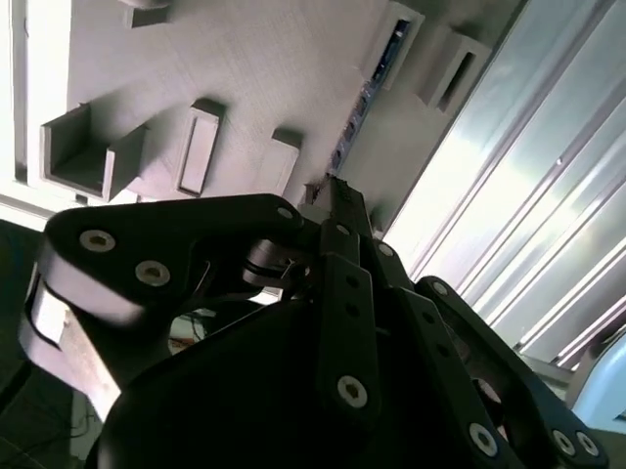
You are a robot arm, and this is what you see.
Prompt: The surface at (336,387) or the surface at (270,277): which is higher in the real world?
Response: The surface at (336,387).

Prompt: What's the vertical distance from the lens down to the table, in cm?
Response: Around 22 centimetres.

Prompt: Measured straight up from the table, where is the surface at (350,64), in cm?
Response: Around 0 centimetres.

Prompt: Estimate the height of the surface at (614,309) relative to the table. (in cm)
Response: Around 0 centimetres.

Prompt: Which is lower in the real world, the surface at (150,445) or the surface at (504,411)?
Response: The surface at (504,411).

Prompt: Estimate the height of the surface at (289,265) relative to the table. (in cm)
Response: Around 13 centimetres.

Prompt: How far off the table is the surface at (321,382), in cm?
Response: Around 18 centimetres.

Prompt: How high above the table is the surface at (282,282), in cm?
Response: Around 13 centimetres.

